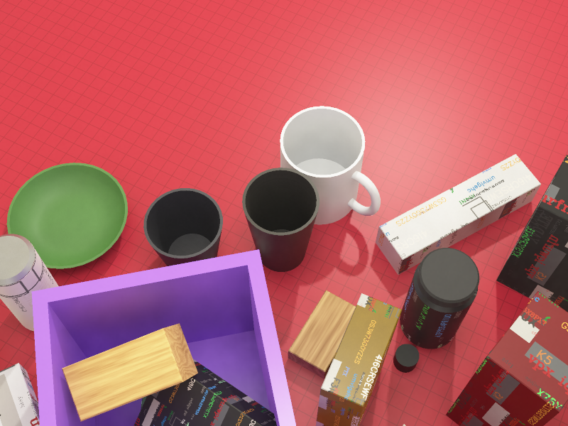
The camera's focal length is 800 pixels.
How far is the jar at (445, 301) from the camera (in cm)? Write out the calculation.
Physical size ≈ 5.8 cm
Opposite edges: (411, 284), (466, 312)
Apparent size = √((466 − 411)² + (312 − 284)²) = 62 px
Depth = focal length × physical size ÷ apparent size = 800 × 5.8 ÷ 62 = 74.8 cm
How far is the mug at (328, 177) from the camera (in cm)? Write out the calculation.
Physical size ≈ 13.2 cm
Opposite edges: (311, 107), (339, 218)
Apparent size = √((339 − 311)² + (218 − 107)²) = 114 px
Depth = focal length × physical size ÷ apparent size = 800 × 13.2 ÷ 114 = 92.6 cm
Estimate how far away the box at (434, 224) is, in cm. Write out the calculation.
Physical size ≈ 18.9 cm
Opposite edges: (383, 253), (530, 172)
Apparent size = √((530 − 383)² + (253 − 172)²) = 168 px
Depth = focal length × physical size ÷ apparent size = 800 × 18.9 ÷ 168 = 90.0 cm
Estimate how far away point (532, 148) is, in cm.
96.3
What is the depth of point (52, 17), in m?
1.062
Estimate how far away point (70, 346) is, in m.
0.755
